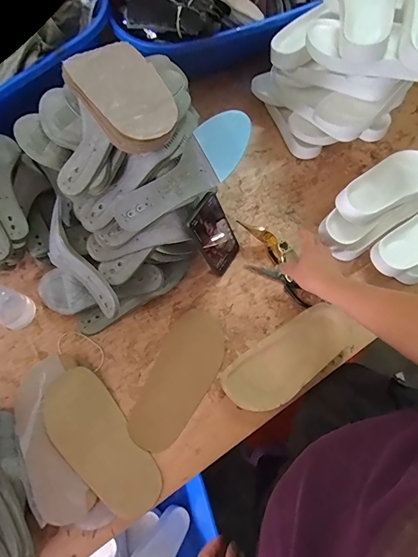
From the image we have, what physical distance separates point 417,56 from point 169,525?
3.844 feet

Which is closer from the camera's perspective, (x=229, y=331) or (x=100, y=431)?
(x=100, y=431)

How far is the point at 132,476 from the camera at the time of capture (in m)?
0.573

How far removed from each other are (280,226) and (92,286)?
388 millimetres

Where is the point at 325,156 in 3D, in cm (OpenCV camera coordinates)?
(25.7, -27.1, 79.7)

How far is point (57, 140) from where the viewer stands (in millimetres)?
577

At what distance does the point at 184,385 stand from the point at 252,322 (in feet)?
0.551

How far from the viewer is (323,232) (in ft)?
2.238

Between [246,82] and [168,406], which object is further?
[246,82]

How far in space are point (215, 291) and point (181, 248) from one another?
11.3cm

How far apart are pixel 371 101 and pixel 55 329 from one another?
2.363 ft

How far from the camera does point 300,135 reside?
76.0cm

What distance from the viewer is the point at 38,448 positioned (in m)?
0.557

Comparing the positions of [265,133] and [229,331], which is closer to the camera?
[229,331]

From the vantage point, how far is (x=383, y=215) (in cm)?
67.2

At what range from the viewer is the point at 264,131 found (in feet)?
2.717

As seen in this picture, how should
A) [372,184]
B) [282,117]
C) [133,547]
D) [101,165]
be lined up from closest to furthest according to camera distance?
[101,165], [372,184], [282,117], [133,547]

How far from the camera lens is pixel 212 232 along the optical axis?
629 mm

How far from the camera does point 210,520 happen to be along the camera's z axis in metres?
0.898

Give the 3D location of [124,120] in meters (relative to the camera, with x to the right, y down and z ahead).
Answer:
(-0.110, -0.206, 0.469)

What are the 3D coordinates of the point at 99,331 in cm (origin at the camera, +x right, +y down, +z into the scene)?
(-20.4, 9.8, 67.0)

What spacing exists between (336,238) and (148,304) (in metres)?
0.372

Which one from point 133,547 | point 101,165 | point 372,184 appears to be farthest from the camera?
point 133,547
